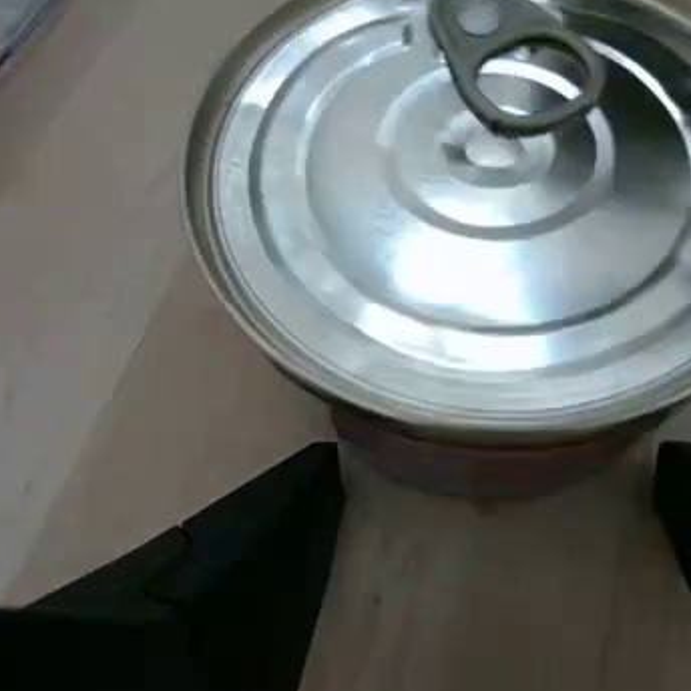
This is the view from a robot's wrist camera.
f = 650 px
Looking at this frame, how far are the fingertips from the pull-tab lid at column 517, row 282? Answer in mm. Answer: The pull-tab lid at column 517, row 282 is 46mm away.
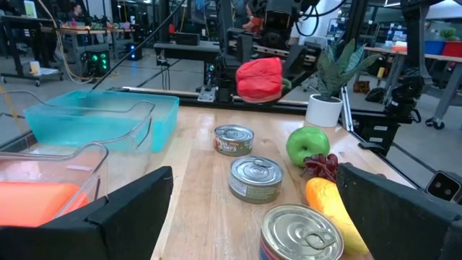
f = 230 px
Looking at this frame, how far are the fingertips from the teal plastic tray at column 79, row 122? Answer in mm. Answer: The teal plastic tray at column 79, row 122 is 435mm away.
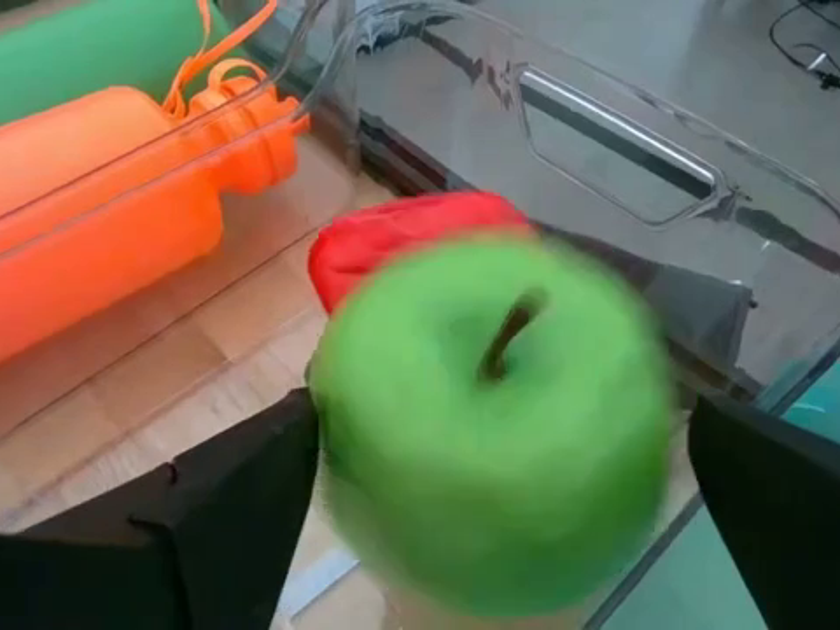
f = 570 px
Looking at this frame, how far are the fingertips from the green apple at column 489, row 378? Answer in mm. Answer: The green apple at column 489, row 378 is 12mm away.
